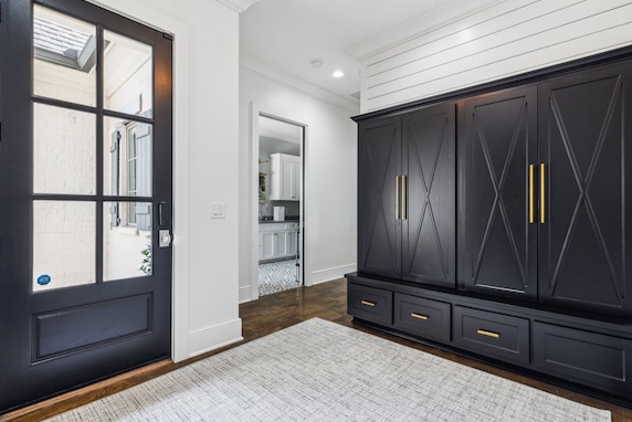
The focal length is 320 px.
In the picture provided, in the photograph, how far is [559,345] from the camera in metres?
2.05

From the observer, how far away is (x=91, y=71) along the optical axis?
1.95m

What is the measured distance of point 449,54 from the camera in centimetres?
289

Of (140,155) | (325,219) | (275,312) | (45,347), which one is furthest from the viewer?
(325,219)

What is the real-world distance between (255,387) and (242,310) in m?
1.59

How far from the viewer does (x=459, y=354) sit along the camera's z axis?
2.52m

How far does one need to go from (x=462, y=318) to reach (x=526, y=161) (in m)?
1.24

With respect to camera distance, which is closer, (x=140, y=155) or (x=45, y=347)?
(x=45, y=347)

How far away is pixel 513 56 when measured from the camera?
253 cm

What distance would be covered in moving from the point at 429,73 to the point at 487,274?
1878 millimetres

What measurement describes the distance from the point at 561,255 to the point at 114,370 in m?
3.05

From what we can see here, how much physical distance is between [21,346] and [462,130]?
128 inches

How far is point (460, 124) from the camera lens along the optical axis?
2.59 m

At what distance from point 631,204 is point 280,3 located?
298 cm

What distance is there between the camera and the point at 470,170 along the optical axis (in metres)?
2.53

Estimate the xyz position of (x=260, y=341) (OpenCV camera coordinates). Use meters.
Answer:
(-0.48, 1.12, 2.71)

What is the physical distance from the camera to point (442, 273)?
2665 millimetres

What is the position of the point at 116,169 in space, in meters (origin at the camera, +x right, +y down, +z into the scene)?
(-1.32, -0.27, 2.07)

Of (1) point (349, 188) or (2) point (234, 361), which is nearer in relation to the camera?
(2) point (234, 361)

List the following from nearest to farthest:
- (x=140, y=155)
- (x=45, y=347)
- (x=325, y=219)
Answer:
1. (x=45, y=347)
2. (x=140, y=155)
3. (x=325, y=219)

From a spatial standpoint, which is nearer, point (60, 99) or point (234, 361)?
point (60, 99)

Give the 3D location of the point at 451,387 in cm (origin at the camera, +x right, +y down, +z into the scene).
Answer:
(86, 112, 205)

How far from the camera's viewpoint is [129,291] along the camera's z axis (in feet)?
6.94
